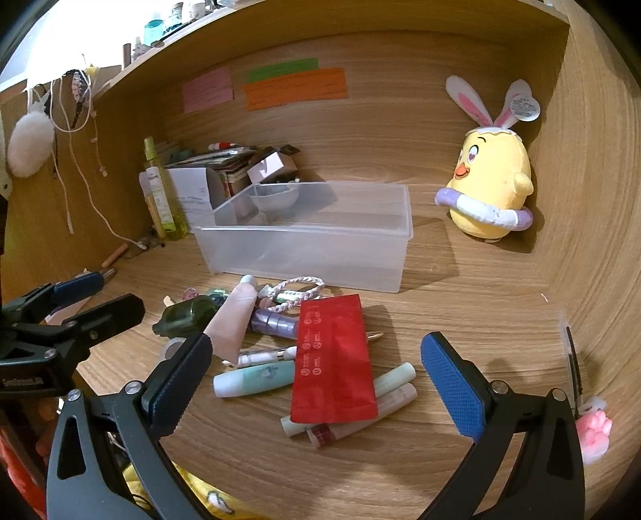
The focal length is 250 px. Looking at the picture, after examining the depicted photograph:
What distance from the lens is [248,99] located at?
415 millimetres

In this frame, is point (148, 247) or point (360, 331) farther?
point (148, 247)

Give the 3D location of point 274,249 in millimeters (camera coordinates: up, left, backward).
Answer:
(18, 46, -274)

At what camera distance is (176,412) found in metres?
0.066

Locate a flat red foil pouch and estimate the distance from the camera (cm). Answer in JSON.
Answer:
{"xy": [333, 360], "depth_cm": 17.0}

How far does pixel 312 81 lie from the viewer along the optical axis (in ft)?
1.205

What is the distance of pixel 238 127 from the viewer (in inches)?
18.02

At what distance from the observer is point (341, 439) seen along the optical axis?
5.63 inches

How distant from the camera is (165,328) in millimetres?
206

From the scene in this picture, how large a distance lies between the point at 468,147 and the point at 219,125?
1.633ft

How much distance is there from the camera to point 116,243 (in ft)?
1.377

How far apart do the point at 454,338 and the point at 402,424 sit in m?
0.099

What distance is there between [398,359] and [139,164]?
641mm

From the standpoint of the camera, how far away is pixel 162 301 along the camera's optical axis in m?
0.293

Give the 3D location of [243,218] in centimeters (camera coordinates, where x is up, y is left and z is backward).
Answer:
(7.7, 11.6, -38.3)

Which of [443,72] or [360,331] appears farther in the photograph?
[443,72]

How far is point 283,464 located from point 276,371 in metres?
0.076

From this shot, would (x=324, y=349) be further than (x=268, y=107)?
No
